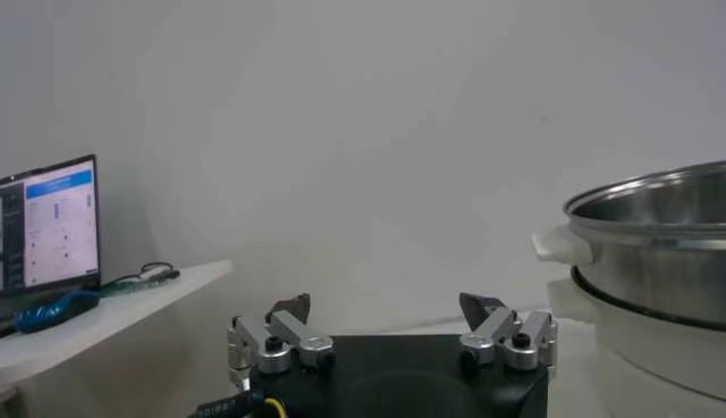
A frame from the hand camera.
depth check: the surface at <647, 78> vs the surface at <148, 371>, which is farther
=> surface at <148, 371>
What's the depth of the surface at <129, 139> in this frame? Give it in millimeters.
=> 774
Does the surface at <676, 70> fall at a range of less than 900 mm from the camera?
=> Yes
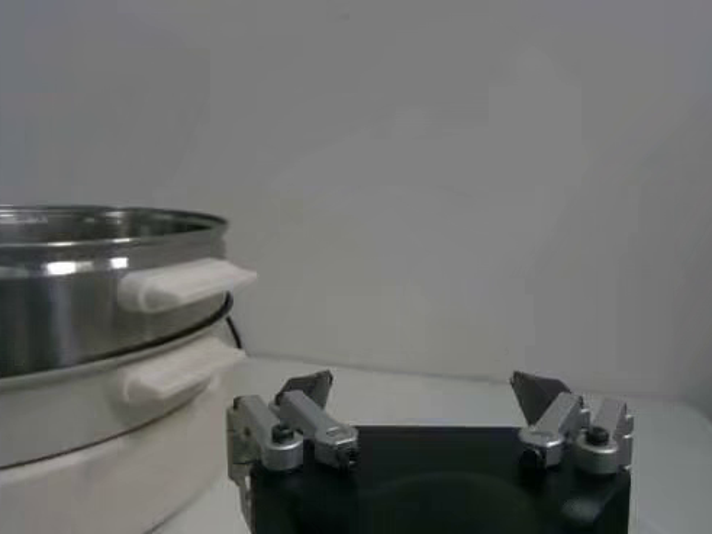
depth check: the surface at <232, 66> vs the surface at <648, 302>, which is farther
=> surface at <232, 66>
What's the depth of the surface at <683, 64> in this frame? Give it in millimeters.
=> 468
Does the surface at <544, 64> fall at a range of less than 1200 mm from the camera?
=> Yes
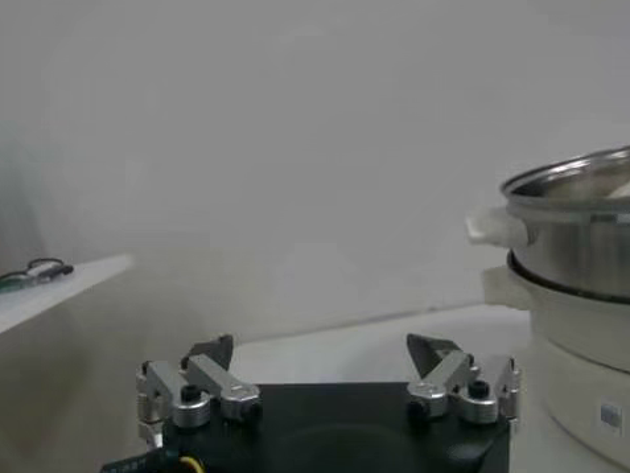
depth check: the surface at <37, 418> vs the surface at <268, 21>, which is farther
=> surface at <37, 418>
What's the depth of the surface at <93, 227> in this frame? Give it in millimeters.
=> 768
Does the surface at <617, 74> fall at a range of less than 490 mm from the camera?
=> No
